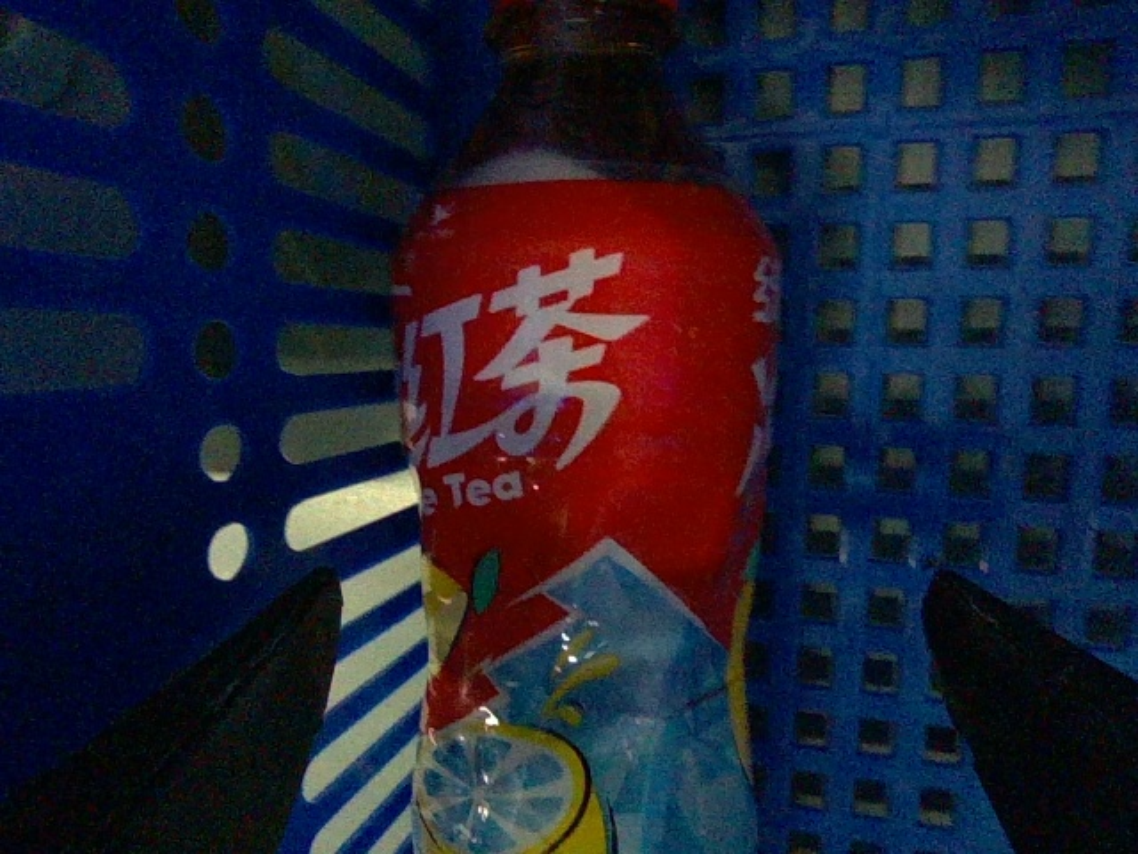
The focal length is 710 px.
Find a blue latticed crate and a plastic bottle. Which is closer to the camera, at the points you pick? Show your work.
Blue latticed crate: pixel (925, 269), depth: about 13.9 cm
Plastic bottle: pixel (569, 483), depth: about 10.1 cm
Comparison: 10.1 < 13.9
Closer to the camera: plastic bottle
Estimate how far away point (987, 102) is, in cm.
13.3
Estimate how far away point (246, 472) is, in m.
0.10
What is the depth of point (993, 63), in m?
0.13
